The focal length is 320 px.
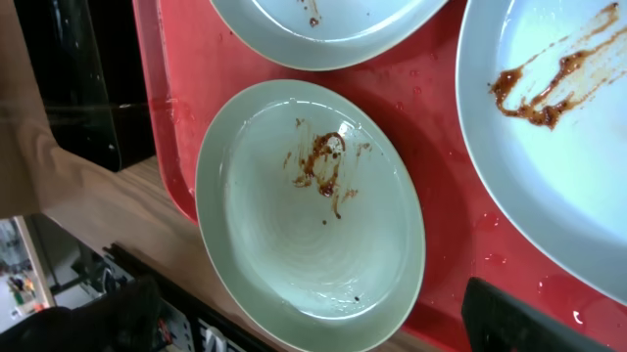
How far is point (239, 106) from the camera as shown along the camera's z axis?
0.711 ft

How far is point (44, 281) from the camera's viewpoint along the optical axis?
5.349ft

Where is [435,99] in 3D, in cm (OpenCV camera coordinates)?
(6.3, -3.8, 15.9)

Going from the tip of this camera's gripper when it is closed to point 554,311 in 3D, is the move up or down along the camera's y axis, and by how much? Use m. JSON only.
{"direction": "down", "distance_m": 0.032}

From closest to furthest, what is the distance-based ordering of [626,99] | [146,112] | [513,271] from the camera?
[626,99]
[513,271]
[146,112]

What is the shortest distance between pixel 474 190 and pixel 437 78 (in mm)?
59

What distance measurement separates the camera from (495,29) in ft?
0.42

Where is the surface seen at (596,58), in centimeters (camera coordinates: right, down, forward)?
(10.5, -4.3, 11.6)

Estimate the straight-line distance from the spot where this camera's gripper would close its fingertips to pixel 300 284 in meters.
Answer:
0.15

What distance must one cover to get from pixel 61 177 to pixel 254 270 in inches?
20.53

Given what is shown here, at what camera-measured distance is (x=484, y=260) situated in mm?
167

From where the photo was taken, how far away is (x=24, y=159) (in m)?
0.70

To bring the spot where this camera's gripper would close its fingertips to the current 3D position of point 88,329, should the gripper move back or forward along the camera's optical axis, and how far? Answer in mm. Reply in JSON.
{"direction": "back", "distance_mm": 30}

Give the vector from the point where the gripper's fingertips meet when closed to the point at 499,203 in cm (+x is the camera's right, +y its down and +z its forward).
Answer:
(7.9, -2.3, 3.7)

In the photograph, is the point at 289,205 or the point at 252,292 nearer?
the point at 289,205

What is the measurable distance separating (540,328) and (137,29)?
32.3cm

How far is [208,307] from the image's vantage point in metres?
0.37

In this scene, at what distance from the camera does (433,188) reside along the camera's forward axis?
6.77 inches

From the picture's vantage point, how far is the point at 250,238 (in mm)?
260

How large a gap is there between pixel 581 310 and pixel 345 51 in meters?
0.17

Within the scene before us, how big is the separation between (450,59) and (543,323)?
12.2 centimetres

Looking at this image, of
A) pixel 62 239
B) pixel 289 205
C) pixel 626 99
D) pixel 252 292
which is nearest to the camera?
pixel 626 99

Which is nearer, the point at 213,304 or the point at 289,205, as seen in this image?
the point at 289,205

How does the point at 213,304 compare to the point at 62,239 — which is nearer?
the point at 213,304

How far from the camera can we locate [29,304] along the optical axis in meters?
1.64

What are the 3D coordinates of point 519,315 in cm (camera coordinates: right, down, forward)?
(4.6, 3.1, 6.9)
